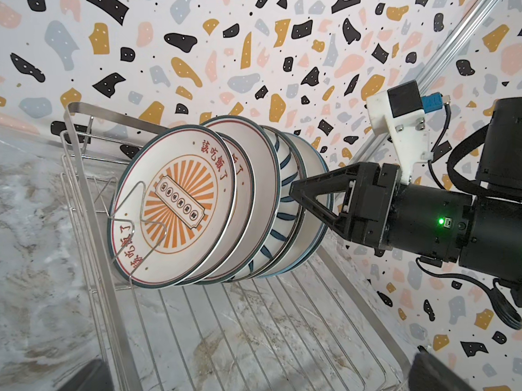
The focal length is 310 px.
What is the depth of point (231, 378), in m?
0.342
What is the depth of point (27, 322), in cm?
26.8
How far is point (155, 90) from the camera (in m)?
0.513
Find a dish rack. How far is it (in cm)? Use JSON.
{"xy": [257, 368], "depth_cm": 37.3}
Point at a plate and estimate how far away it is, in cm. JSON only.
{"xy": [172, 206], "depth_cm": 35.2}
